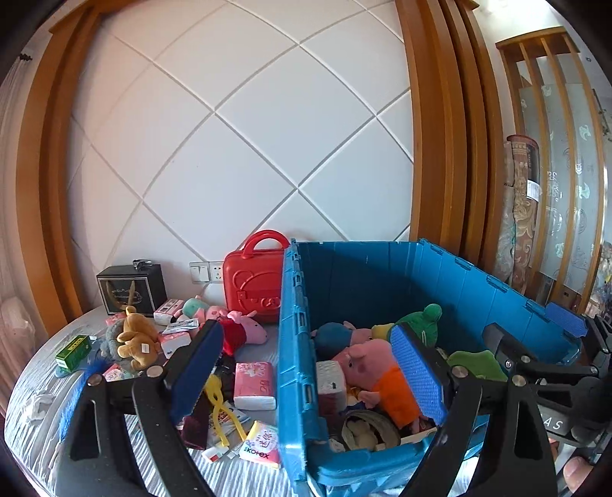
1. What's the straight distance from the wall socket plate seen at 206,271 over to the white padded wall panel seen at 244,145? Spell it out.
Four hundred sixty-six millimetres.
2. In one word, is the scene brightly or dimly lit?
Brightly
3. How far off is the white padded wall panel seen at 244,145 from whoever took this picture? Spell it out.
Seven hundred eight millimetres.
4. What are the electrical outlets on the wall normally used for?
They are used to plug in and power electrical devices.
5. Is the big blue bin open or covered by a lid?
The big blue bin is open at the top.
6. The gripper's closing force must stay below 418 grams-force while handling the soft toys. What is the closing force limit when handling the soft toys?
418 grams-force
